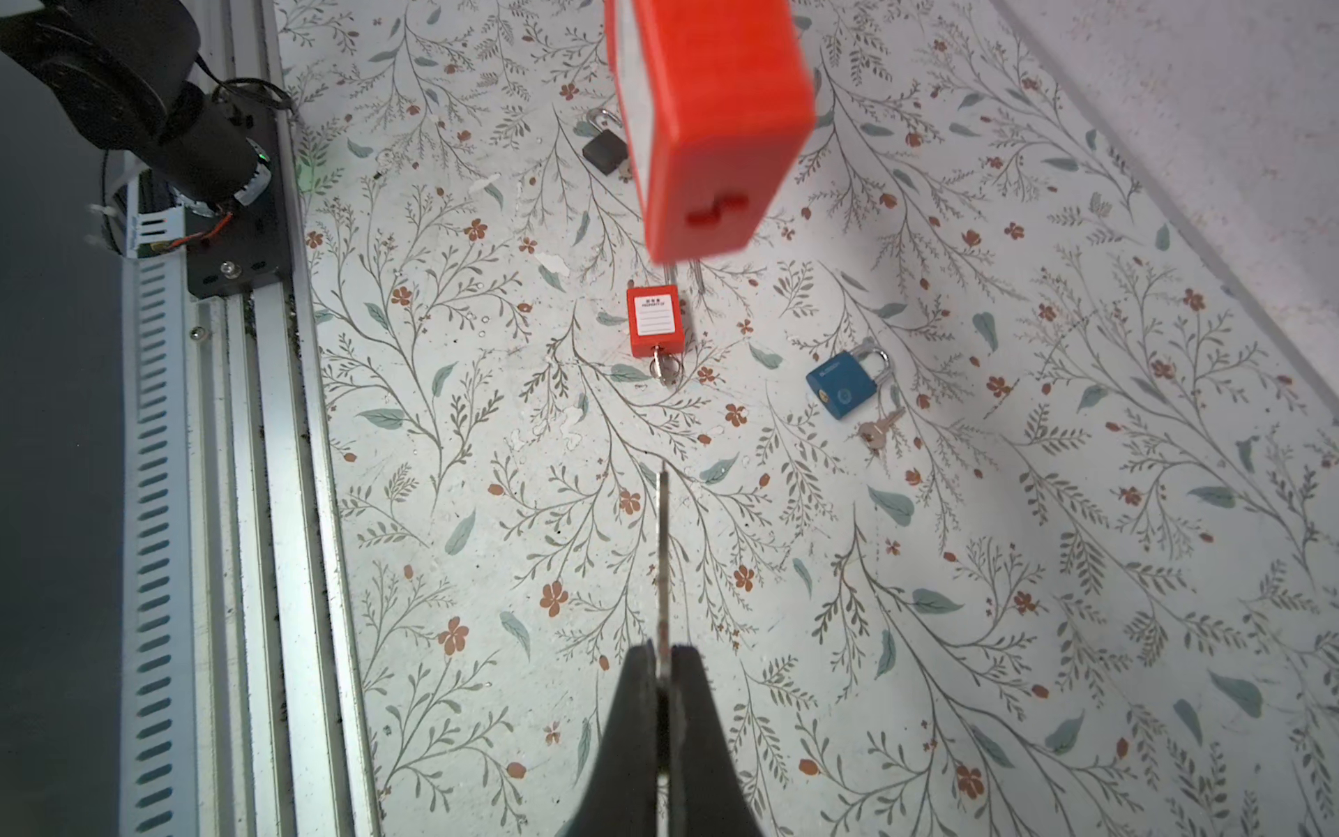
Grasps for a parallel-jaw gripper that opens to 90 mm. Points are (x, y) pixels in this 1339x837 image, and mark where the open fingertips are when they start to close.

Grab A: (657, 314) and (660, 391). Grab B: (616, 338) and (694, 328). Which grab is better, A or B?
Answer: B

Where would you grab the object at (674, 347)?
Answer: [[616, 345], [695, 336]]

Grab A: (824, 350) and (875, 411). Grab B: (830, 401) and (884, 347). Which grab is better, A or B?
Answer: A

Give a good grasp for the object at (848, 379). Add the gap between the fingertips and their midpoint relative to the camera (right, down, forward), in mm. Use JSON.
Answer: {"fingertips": [[829, 345], [878, 413]], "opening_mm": 59, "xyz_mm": [139, -18, 350]}

